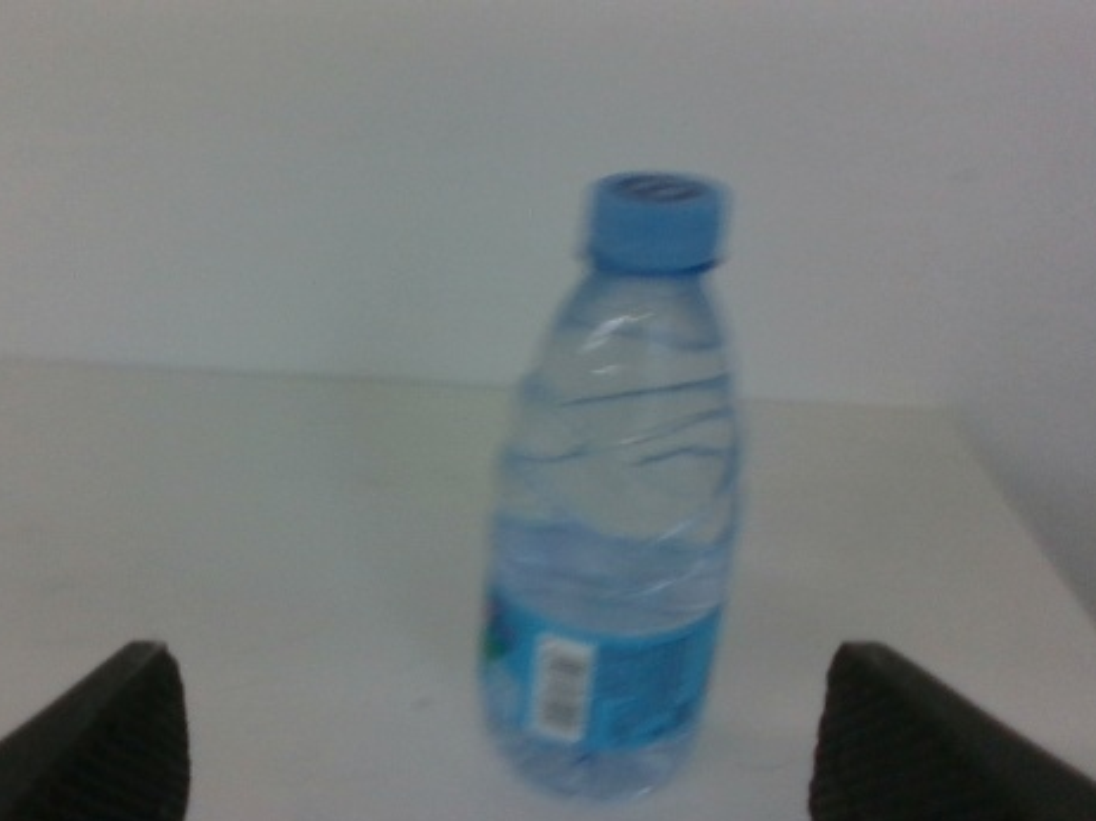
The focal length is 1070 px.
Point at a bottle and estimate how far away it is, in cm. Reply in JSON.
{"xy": [634, 392], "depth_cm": 25.2}
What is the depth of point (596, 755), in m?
0.288
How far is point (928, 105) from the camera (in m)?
0.453
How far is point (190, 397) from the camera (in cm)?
51.3
